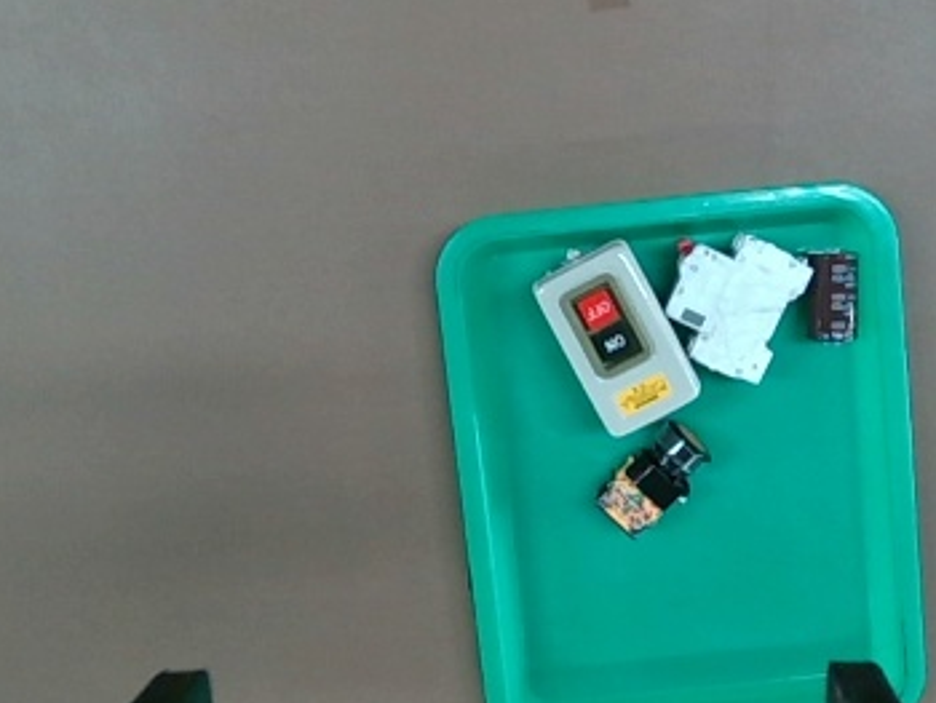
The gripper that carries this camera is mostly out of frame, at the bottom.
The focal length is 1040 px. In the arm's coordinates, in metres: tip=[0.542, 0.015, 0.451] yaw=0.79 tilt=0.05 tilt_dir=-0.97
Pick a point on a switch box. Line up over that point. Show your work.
Switch box: pixel (605, 346)
Going straight down, the gripper lands at: (579, 308)
Error right in the picture ≈ 0.013 m
Error up in the picture ≈ -0.021 m
Picture right, in the arm's axes = (cos(yaw), sin(yaw)) = (cos(0.79), sin(0.79)) = (0.704, 0.710)
Picture up, in the arm's axes = (-sin(yaw), cos(yaw)) = (-0.710, 0.704)
Move = error right × picture right + error up × picture up = 0.013 × (0.704, 0.710) + (-0.021) × (-0.710, 0.704) = (0.024, -0.006) m
New position = tip + move = (0.542, 0.015) + (0.024, -0.006) = (0.566, 0.009) m
Length of the move = √(0.024² + (-0.006)²) = 0.025 m
Lined up before the move (within 0.02 m)? 0.025 ≥ 0.02, so no
